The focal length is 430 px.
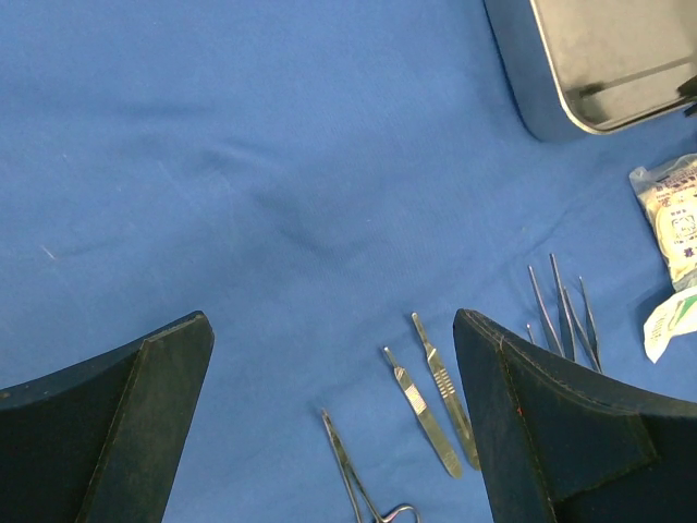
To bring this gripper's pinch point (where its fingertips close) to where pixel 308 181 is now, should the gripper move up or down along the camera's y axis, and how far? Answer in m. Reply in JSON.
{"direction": "up", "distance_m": 0.070}

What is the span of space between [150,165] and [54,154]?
0.152 ft

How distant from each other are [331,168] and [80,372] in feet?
0.647

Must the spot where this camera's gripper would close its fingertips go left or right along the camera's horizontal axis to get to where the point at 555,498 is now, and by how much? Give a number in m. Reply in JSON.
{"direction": "right", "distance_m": 0.045}

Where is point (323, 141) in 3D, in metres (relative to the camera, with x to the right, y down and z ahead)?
(-0.017, -0.077, 0.260)

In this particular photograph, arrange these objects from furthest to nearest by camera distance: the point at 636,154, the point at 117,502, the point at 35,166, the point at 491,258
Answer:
1. the point at 636,154
2. the point at 491,258
3. the point at 35,166
4. the point at 117,502

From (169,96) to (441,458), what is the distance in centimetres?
28.4

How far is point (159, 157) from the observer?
235 millimetres

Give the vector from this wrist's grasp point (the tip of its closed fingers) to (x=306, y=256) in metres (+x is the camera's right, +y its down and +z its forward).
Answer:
(-0.021, -0.025, 0.112)

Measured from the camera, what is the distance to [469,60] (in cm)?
28.5

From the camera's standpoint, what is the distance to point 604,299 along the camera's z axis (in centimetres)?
32.3

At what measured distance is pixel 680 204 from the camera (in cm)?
30.9

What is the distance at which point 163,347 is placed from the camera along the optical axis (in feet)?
0.362

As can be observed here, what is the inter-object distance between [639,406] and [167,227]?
0.760 ft

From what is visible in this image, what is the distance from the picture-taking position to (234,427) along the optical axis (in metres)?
0.253

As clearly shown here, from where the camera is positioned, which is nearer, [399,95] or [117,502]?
[117,502]

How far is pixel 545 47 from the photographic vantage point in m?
0.249

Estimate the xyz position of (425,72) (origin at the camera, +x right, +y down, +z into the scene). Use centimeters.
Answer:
(4.7, -12.7, 27.7)

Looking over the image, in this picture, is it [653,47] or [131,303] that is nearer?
[131,303]

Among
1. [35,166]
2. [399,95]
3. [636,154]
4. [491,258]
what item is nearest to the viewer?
[35,166]

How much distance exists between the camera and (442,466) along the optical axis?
0.295 metres

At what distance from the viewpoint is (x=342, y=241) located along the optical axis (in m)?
0.267

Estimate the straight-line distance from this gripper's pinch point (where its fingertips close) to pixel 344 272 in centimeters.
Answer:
12.0

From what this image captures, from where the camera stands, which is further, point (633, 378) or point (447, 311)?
point (633, 378)

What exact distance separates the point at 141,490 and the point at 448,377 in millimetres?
223

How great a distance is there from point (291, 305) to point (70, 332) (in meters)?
0.119

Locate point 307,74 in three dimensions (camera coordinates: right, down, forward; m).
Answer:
(-0.027, -0.116, 0.256)
